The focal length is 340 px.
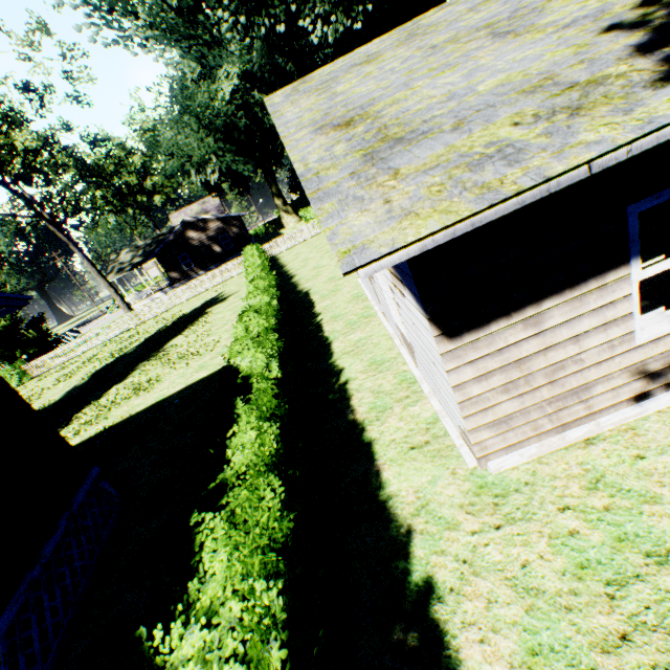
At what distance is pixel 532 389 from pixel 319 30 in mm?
13813

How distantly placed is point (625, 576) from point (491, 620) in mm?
1261

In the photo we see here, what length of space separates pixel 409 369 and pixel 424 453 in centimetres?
230

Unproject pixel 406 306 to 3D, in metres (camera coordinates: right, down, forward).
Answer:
(0.95, -0.38, 4.42)

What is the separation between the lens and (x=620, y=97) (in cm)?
197

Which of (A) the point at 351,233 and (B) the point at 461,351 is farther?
(B) the point at 461,351

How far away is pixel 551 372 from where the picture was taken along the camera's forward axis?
3.84 metres

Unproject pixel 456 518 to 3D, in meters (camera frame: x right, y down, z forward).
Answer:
(1.48, 2.23, 4.07)

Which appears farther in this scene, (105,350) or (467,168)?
(105,350)

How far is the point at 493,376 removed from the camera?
3797 millimetres

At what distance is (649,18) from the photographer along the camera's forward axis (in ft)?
8.42

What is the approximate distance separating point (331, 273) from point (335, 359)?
8.81m

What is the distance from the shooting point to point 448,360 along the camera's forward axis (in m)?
3.66

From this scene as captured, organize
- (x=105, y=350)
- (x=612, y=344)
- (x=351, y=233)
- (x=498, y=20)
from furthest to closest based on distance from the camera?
(x=105, y=350) > (x=498, y=20) > (x=612, y=344) > (x=351, y=233)

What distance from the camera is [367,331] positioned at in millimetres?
9492

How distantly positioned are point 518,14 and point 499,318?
12.4 feet

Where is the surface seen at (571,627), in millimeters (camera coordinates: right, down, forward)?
(2037, 2525, 2891)

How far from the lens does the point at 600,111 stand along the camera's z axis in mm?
1949

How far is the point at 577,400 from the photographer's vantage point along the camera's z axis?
4039 mm

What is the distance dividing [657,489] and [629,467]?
0.31 metres

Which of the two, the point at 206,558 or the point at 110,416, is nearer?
the point at 206,558

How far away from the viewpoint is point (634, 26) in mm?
2562

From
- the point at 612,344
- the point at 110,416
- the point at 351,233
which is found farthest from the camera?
the point at 110,416
